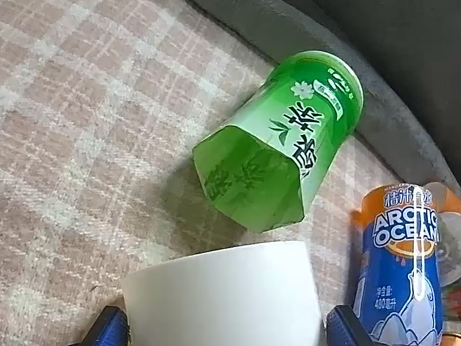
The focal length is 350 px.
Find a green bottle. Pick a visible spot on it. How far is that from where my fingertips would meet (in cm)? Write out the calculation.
Where the fingertips would meet: pixel (228, 310), depth ≈ 13.1 cm
Green bottle: pixel (262, 167), depth ≈ 15.1 cm
Ahead = object depth - fingertip depth = 15.1 - 13.1 = 2.0 cm
Right of the fingertips ≈ 1.5 cm
Down from the fingertips ≈ -5.8 cm
Distance = √(ahead² + right² + down²) = √(2.0² + 1.5² + (-5.8)²) = 6.3 cm
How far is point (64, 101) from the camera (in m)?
0.146
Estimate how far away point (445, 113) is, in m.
0.306
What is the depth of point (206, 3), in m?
0.218
